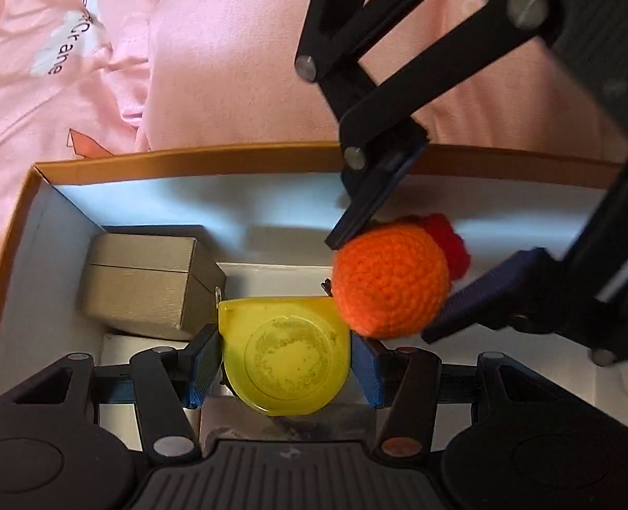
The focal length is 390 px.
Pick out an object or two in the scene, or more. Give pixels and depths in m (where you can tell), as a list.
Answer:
- red frill (455, 247)
- yellow tape measure (286, 356): 0.138 m
- small tan box (142, 278): 0.158 m
- orange-rimmed white box (43, 217): 0.146 m
- pink pillow (235, 39): 0.167 m

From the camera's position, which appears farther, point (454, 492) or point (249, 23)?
point (249, 23)

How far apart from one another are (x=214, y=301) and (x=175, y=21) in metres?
0.154

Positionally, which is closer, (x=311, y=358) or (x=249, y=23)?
(x=311, y=358)

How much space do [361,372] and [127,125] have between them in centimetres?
23.4

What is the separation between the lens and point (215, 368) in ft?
0.414

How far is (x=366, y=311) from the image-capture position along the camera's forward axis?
11.9cm

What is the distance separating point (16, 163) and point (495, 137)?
32.3 centimetres

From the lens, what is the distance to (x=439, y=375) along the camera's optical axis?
91mm

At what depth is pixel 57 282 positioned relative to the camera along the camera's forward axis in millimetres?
155

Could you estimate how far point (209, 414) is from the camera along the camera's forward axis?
163 millimetres

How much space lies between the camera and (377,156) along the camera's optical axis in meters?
0.097

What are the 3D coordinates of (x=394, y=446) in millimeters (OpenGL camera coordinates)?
(15, -34, -63)

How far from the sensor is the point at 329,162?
0.128 metres

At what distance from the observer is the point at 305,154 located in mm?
126

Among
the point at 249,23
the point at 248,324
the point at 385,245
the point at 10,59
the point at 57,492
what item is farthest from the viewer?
the point at 10,59

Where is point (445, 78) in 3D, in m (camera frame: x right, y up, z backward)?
(0.027, 0.035, -0.070)

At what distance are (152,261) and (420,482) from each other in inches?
5.60
